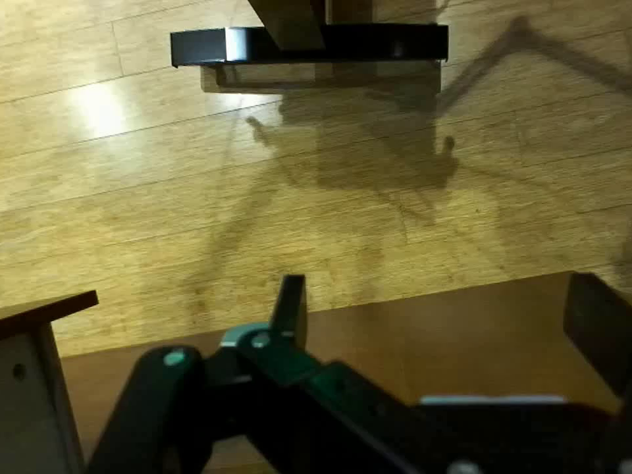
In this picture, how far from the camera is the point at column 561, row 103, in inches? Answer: 44.3 in
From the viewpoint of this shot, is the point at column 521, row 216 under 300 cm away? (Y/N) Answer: Y
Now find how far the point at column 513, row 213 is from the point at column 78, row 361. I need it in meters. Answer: 1.101 m
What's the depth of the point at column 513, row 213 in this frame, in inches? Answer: 45.8 in
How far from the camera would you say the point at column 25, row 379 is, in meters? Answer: 0.426 m
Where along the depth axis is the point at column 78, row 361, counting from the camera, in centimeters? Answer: 117.1 cm
